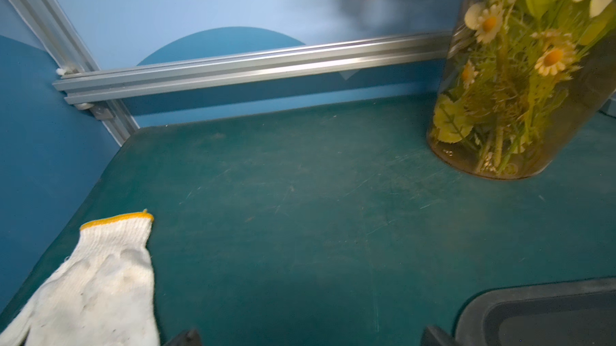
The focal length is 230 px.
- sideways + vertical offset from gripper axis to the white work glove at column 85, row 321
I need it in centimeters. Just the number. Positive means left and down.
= [+18.8, +8.1]
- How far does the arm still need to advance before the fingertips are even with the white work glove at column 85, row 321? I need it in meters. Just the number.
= 0.064
